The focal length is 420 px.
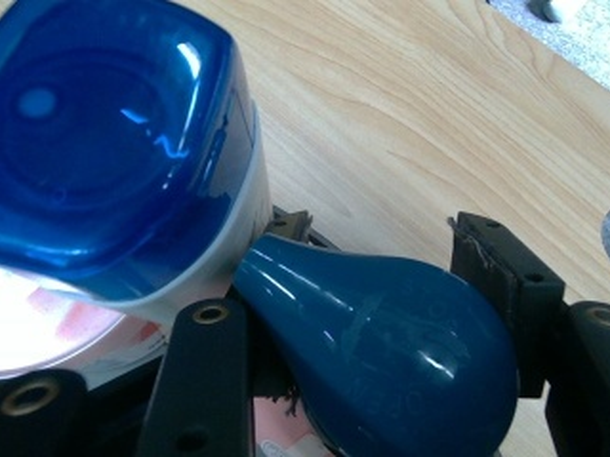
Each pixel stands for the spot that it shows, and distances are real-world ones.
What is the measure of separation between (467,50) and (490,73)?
0.073 feet

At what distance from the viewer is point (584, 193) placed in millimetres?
238

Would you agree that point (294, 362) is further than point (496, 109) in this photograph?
No

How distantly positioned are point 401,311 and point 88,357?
118 mm

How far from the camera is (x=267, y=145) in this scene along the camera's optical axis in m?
0.24

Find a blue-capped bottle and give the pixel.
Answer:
(90, 143)

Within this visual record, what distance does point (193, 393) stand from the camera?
0.06m

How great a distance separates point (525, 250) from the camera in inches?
3.33

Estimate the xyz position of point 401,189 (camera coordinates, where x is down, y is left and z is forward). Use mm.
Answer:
(-23, -56, 236)

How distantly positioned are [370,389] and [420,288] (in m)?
0.02

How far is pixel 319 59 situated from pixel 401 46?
0.184ft

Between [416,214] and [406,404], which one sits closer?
[406,404]

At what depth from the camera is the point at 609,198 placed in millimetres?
237

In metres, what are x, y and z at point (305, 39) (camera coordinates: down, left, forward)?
(-0.122, -0.001, 0.268)

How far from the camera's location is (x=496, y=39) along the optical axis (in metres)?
0.27

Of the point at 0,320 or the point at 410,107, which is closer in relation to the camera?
the point at 0,320

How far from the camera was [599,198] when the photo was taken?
0.777 ft

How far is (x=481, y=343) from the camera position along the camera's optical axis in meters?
0.07
